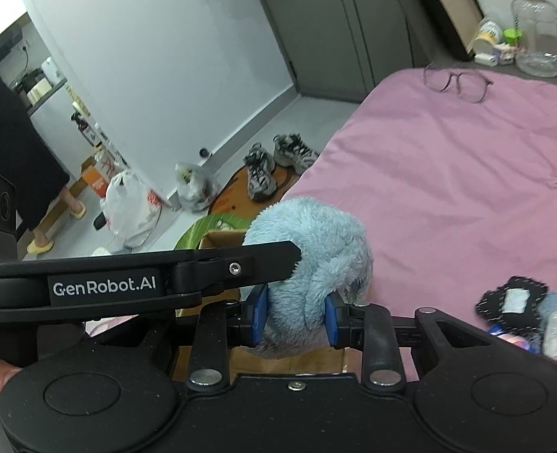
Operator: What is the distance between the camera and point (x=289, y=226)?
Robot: Around 136 mm.
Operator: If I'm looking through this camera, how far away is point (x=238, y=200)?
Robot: Looks like 1202 mm.
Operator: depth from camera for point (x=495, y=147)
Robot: 335 mm, roughly.
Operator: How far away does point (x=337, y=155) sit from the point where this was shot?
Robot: Somewhere near 445 mm.
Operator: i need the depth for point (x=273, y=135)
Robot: Around 1424 mm.
